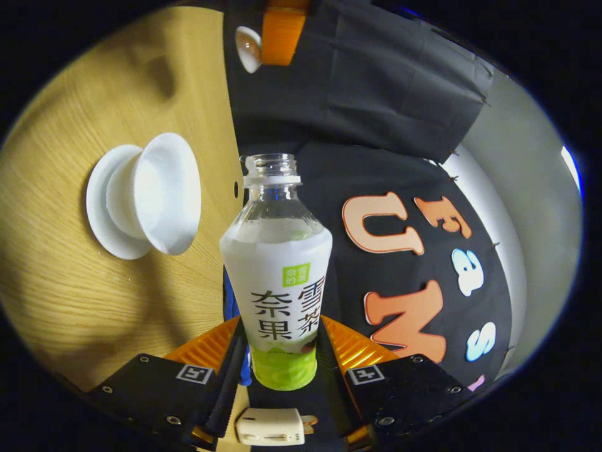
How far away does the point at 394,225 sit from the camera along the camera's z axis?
28.17 inches

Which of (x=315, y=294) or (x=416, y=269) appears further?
(x=416, y=269)

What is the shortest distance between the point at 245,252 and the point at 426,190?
1.108 m

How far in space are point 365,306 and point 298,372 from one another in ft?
1.571

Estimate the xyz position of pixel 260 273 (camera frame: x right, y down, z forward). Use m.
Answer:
(-0.016, 0.022, 0.079)

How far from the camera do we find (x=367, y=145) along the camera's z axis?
0.938 m

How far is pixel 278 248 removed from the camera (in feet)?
0.258

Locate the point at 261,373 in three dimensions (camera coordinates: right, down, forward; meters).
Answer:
(-0.025, 0.122, 0.106)

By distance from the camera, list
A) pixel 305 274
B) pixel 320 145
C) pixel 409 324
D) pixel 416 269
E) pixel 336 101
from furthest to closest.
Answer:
pixel 320 145 → pixel 336 101 → pixel 416 269 → pixel 409 324 → pixel 305 274

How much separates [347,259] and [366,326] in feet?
0.792

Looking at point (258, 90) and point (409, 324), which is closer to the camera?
point (409, 324)

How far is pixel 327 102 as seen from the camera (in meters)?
0.720

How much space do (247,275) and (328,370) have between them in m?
0.070

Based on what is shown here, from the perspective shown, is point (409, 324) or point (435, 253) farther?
point (435, 253)

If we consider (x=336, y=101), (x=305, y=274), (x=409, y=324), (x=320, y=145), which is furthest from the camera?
(x=320, y=145)

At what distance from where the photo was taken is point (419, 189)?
899mm

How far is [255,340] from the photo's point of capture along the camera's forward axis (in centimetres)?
9.9

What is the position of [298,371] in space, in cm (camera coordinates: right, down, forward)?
(0.2, 11.3, 10.3)

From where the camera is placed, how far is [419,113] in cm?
81.4

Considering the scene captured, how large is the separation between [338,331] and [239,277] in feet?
0.252

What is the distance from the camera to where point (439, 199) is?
889 mm

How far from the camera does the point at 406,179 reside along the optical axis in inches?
35.75

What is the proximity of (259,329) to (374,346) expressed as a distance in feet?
0.216
